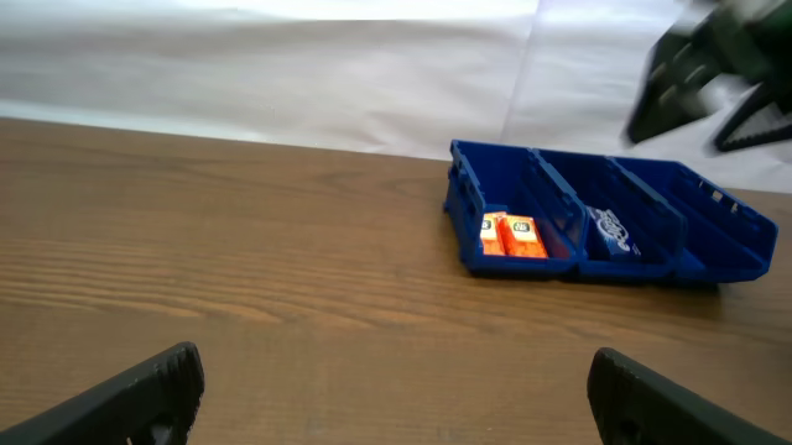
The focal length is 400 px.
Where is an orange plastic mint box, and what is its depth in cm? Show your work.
Location: (524, 245)
Edge pixels: (500, 236), (538, 236)
Size in the image = 538 - 500 = 38 px
Actual size ~ 3.9 cm
Distance from the camera = focal length * actual size / size in the image = 400 * 3.9 / 38 = 41.1 cm
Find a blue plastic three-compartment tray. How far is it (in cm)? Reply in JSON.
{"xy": [702, 236], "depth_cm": 45.2}
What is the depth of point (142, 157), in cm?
52.2
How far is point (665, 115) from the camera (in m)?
0.281
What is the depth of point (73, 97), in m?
0.568
